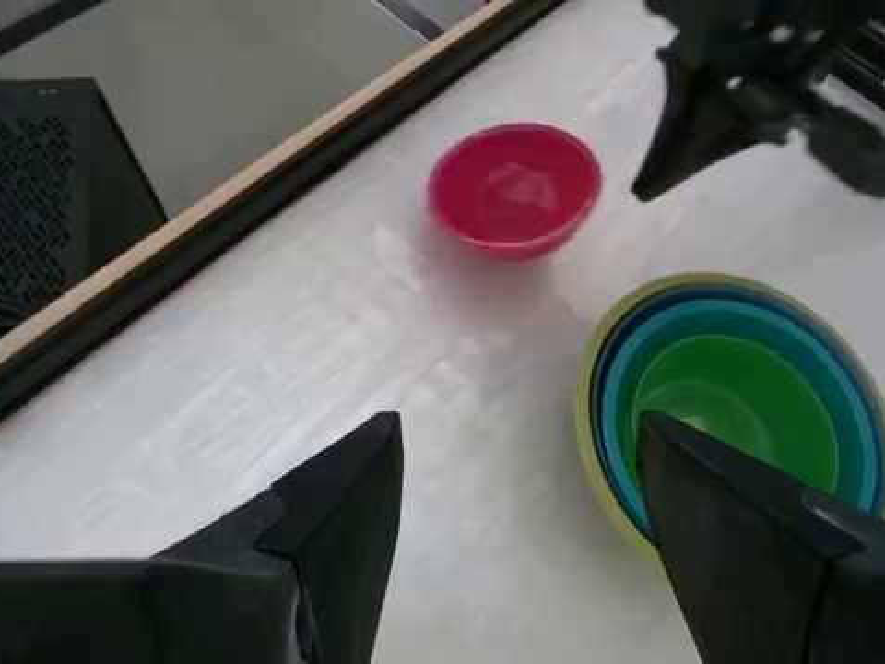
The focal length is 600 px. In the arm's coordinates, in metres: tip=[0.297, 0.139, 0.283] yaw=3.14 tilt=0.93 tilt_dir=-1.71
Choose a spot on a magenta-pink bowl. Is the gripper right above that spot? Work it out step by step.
Magenta-pink bowl: at (515, 185)
Where the gripper would land: (396, 623)
Gap right in the picture ≈ 0.065 m
Gap up in the picture ≈ 0.288 m
Picture right, in the arm's axes = (cos(yaw), sin(yaw)) = (cos(3.14), sin(3.14)) = (-1.000, 0.002)
Picture up, in the arm's axes = (-sin(yaw), cos(yaw)) = (-0.002, -1.000)
Move = gap right × picture right + gap up × picture up = 0.065 × (-1.000, 0.002) + 0.288 × (-0.002, -1.000) = (-0.066, -0.288) m
Goal = tip + move = (0.297, 0.139) + (-0.066, -0.288) = (0.231, -0.149) m
Distance to move = √((-0.066)² + (-0.288)²) = 0.295 m
Lined up (within 0.02 m)? 0.295 ≥ 0.02, so no
